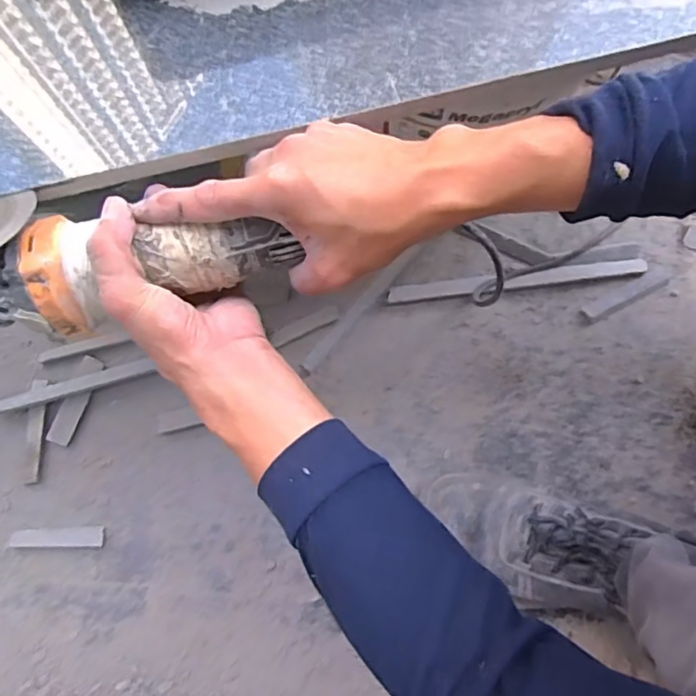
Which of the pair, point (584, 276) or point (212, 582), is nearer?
point (212, 582)

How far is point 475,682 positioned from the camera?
0.279m

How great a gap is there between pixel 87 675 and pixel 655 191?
2.247 ft

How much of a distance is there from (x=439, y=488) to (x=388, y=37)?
0.419m

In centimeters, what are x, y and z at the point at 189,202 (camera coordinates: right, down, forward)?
(-9.3, -8.6, 33.3)

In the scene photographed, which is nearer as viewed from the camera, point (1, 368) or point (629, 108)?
point (629, 108)

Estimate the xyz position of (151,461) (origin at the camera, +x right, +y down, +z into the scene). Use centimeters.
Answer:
(-22.6, 13.1, 65.0)

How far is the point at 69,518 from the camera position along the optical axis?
64.0cm

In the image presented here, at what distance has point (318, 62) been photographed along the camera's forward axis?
1.218 ft

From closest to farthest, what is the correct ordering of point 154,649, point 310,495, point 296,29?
point 310,495, point 296,29, point 154,649

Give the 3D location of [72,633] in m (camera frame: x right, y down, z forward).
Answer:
(-0.298, 0.309, 0.612)

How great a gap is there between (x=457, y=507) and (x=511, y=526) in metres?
0.057

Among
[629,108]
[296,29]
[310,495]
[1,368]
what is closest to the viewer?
[629,108]

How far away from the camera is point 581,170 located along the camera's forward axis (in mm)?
294

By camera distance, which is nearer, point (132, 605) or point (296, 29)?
point (296, 29)

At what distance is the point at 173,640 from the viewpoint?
0.607 meters

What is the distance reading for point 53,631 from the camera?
0.613m

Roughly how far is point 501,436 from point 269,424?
388 mm

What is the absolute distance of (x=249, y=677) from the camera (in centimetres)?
59.6

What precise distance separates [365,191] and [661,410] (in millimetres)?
515

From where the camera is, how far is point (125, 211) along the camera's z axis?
13.40 inches

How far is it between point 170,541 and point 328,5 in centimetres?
54.3

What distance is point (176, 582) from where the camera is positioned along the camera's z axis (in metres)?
0.620
